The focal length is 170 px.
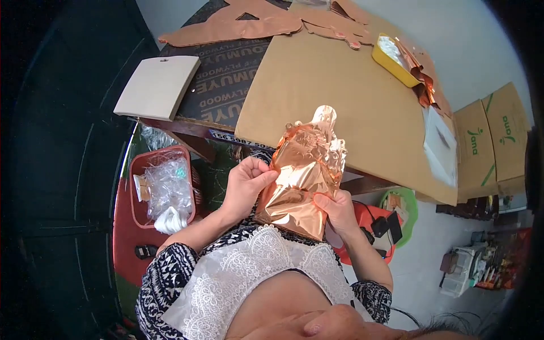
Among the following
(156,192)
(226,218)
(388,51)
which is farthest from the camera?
(156,192)

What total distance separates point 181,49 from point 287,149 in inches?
15.80

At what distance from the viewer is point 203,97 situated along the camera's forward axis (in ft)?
1.059

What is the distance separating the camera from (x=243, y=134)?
0.319m

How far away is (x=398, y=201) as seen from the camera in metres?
1.121

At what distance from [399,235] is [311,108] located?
81.0 centimetres

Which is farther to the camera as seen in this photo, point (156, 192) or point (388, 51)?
point (156, 192)

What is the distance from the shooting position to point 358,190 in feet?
2.344

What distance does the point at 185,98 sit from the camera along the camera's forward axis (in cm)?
32.0

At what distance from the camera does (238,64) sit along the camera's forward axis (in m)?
0.346

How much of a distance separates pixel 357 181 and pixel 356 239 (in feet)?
1.401

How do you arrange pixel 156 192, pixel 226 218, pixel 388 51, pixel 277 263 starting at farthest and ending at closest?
1. pixel 156 192
2. pixel 388 51
3. pixel 226 218
4. pixel 277 263

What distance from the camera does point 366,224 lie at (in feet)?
2.163

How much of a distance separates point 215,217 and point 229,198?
0.046 metres

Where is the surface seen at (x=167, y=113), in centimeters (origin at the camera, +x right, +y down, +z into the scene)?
(-21.3, -10.9, 28.3)

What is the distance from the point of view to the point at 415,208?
105.1 cm

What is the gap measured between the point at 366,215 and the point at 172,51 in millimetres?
933

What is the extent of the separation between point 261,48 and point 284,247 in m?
0.442

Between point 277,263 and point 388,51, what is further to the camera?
point 388,51

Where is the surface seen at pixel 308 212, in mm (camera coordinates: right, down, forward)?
(64, 83, 320)

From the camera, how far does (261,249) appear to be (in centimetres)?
24.7

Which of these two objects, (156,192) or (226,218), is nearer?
(226,218)

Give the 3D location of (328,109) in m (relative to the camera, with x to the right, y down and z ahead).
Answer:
(0.098, -0.109, 0.295)
